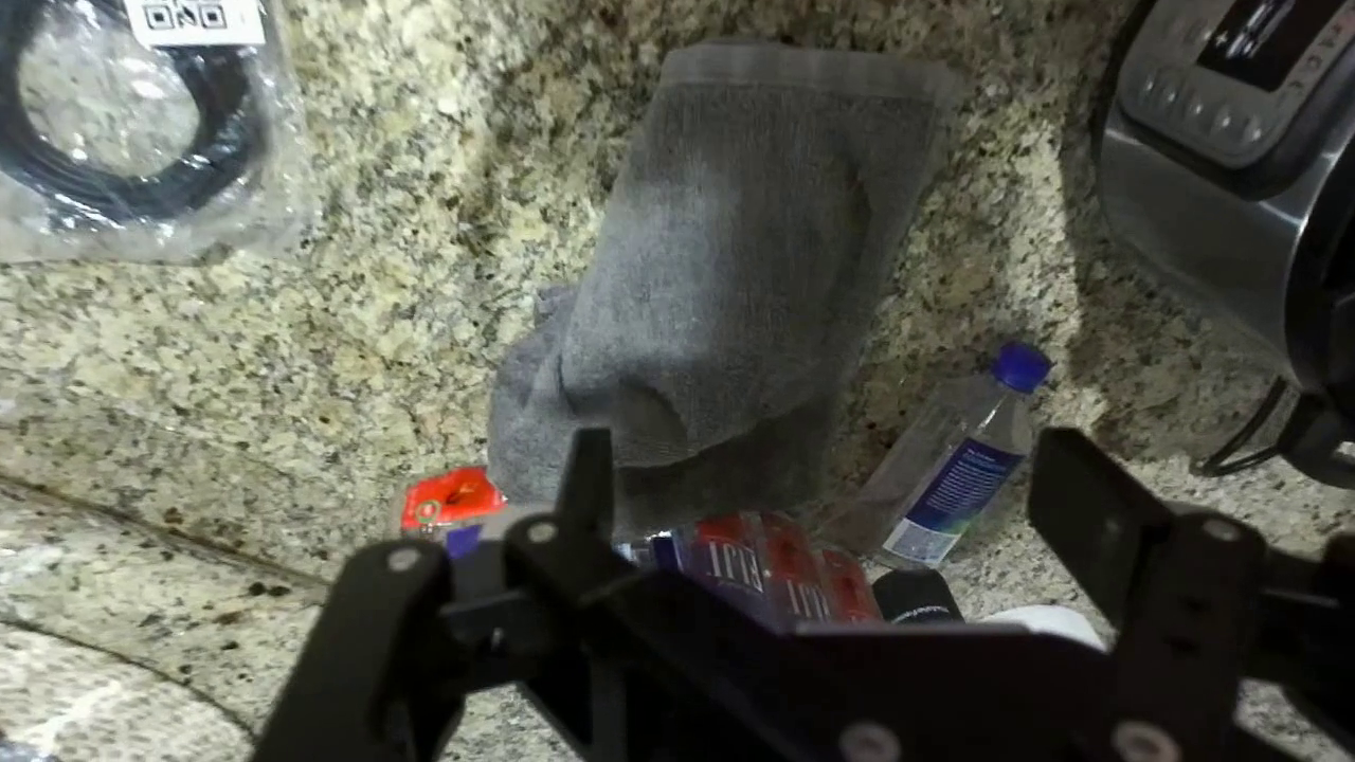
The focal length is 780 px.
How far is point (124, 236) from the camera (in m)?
0.414
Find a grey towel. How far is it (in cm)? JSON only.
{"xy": [730, 253], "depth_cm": 39.7}
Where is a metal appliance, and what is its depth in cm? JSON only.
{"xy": [1207, 232], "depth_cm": 34.2}
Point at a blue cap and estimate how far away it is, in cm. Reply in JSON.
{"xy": [1023, 367], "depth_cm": 48.1}
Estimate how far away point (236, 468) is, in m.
0.503
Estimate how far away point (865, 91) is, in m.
0.378
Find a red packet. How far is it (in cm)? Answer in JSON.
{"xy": [450, 499], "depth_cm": 49.3}
